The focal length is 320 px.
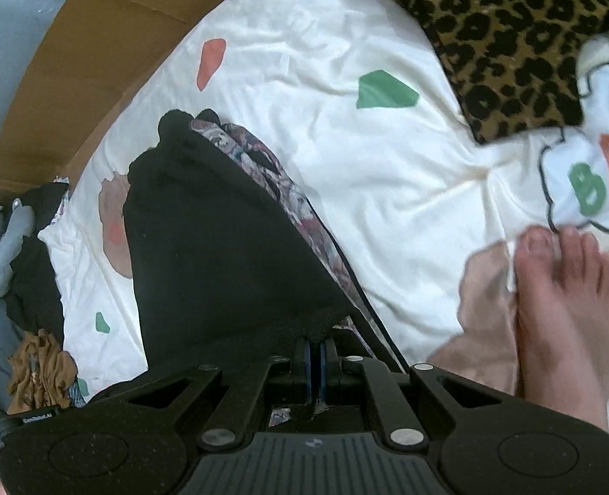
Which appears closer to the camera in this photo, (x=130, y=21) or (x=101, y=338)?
(x=130, y=21)

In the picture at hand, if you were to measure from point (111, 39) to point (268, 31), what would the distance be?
0.294 meters

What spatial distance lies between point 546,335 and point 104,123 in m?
0.769

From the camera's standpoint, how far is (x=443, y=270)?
0.692ft

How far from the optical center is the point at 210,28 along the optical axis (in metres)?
0.357

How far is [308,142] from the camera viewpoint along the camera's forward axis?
0.907ft

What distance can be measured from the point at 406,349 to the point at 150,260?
0.928ft

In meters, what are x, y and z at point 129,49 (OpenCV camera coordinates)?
(-0.297, -0.341, 0.406)

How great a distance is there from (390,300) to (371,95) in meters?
0.169

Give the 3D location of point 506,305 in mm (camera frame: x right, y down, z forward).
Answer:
(138, 38, 184)

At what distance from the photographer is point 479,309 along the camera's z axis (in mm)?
195

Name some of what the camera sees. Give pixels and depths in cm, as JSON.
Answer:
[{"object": "leopard-print cloth", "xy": [504, 49], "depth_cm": 16.6}]

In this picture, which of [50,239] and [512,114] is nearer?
[512,114]

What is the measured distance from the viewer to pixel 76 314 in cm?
50.6

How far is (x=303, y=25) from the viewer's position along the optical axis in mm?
282

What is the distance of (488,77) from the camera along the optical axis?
18.2 centimetres

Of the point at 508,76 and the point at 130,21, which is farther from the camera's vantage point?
the point at 130,21

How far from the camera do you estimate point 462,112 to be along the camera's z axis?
0.204 m
